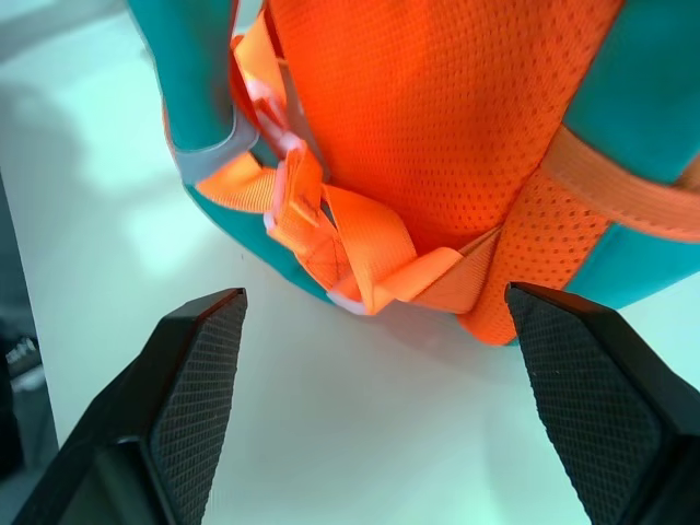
Operator: Find the real distance, not the image one, between the spot at <514, 70> and the spot at <561, 35>.
Robot: 0.013 metres
Operator: Which is the more distant of the spot at <613, 338> and the spot at <559, 286>?
1. the spot at <559, 286>
2. the spot at <613, 338>
Robot: 1.
Operator: What is the distance between the camera and the spot at <514, 70>?
1. 0.049 metres
2. 0.024 metres
3. 0.100 metres
Robot: 3.
